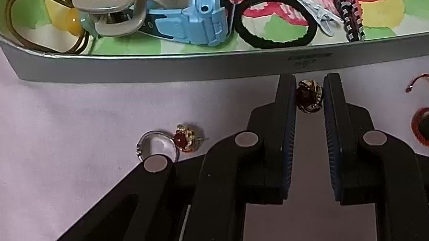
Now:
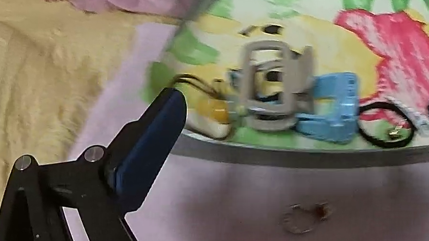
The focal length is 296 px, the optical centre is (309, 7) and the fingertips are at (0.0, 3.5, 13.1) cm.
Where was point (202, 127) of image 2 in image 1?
[55, 43]
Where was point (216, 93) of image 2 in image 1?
[68, 0]
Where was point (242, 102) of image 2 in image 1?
[75, 0]
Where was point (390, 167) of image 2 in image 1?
[281, 76]
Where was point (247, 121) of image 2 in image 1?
[97, 28]
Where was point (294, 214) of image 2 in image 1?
[149, 143]
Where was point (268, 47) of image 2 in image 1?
out of view
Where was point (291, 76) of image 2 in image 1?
out of view
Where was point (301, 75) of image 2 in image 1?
out of view
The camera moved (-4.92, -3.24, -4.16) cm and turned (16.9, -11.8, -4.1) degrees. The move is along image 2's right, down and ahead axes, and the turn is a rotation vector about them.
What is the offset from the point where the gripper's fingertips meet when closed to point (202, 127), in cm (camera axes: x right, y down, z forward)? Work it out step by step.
Same point in image 1: (55, 43)
Lens distortion: too large to triangulate
Estimated depth ≈ 19.0 cm
Right of the camera ≈ -7.6 cm
Down from the camera ≈ 8.6 cm
Offset = (right, down, depth) − fingertips = (-7.6, 8.6, 19.0) − (0.0, 3.5, 13.1) = (-7.6, 5.1, 5.9) cm
Between the fingers? no
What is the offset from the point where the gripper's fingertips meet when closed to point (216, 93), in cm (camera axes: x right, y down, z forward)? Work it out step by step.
Same point in image 1: (68, 0)
Lens distortion: too large to triangulate
Estimated depth ≈ 20.7 cm
Right of the camera ≈ -6.9 cm
Down from the camera ≈ 6.4 cm
Offset = (right, down, depth) − fingertips = (-6.9, 6.4, 20.7) − (0.0, 3.5, 13.1) = (-6.9, 2.9, 7.6) cm
Between the fingers? no
